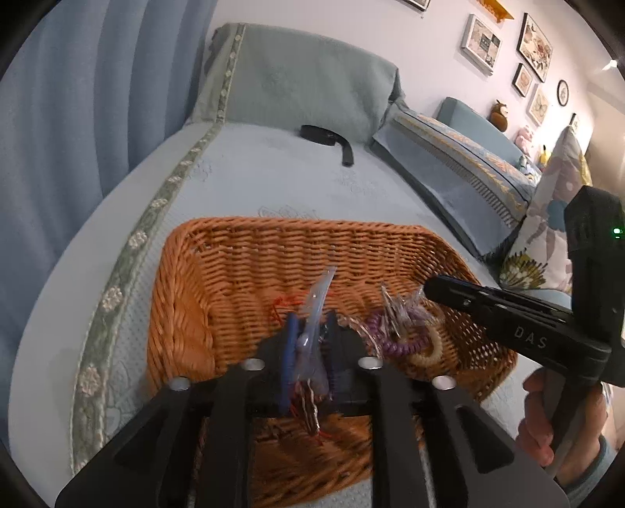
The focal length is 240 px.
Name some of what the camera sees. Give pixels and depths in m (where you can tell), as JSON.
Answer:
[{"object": "orange wicker basket", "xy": [296, 250], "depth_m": 0.212}, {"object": "clear plastic packet", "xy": [318, 301]}]

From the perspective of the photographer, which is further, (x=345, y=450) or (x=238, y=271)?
(x=238, y=271)

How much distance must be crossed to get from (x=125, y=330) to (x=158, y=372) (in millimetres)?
107

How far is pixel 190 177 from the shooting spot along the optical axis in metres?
0.36

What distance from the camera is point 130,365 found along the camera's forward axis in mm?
134

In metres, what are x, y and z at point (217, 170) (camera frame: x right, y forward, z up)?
(-0.178, 0.402, 0.164)

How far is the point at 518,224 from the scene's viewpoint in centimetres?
37.8

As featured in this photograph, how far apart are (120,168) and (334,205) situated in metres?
0.49

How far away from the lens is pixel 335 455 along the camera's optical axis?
0.10 meters

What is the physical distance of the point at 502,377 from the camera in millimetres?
133

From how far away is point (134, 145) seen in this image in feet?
1.45

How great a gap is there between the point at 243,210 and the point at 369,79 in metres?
0.89

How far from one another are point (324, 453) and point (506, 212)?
56.9cm

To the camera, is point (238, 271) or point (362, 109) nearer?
point (238, 271)

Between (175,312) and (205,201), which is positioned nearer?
(175,312)

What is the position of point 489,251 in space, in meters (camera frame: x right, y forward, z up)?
(0.392, 0.428, 0.016)

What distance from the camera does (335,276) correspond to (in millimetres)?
236

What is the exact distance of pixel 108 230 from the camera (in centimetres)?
23.1
